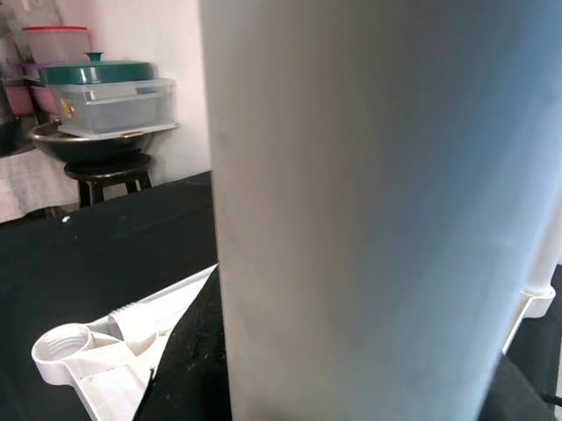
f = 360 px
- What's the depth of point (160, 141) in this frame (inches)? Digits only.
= 38.9
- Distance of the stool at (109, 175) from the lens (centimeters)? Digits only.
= 83.8
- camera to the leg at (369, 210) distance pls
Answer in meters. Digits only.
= 0.048
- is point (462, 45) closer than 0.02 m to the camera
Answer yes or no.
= No
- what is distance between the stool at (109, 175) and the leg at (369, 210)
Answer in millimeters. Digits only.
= 896
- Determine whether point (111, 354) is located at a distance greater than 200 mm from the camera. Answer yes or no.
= Yes
